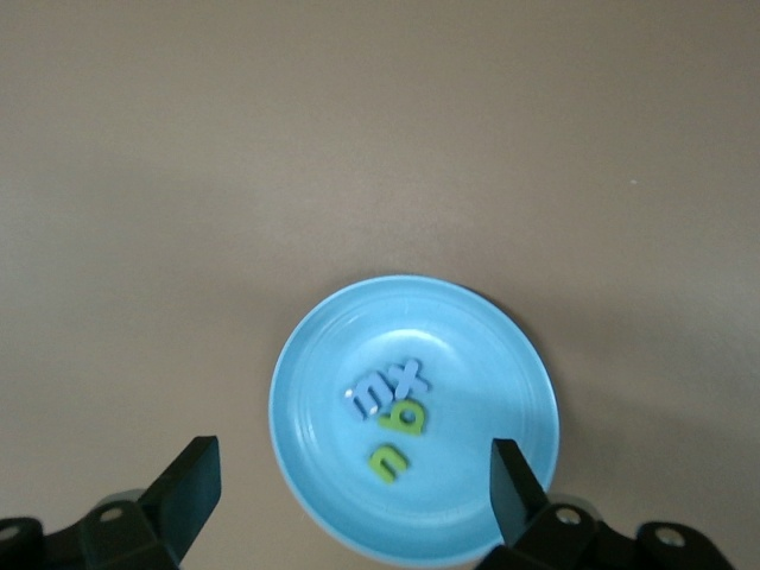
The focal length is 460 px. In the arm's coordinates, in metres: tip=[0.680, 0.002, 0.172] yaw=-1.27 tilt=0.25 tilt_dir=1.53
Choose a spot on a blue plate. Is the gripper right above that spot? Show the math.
Blue plate: pixel (405, 371)
Spot straight below the gripper: (425, 376)
Error right in the image ≈ -0.014 m
Error up in the image ≈ 0.003 m
Image right, in the arm's axes = (cos(yaw), sin(yaw)) = (cos(-1.27), sin(-1.27)) = (0.296, -0.955)
Image up, in the arm's axes = (-sin(yaw), cos(yaw)) = (0.955, 0.296)
Move = error right * image right + error up * image up = -0.014 * (0.296, -0.955) + 0.003 * (0.955, 0.296) = (-0.001, 0.014) m
Goal = tip + move = (0.680, 0.002) + (-0.001, 0.014) = (0.679, 0.016) m
Distance to move = sqrt((-0.001)^2 + 0.014^2) = 0.014 m
Lined up (within 0.02 m)? 0.014 < 0.02, so yes
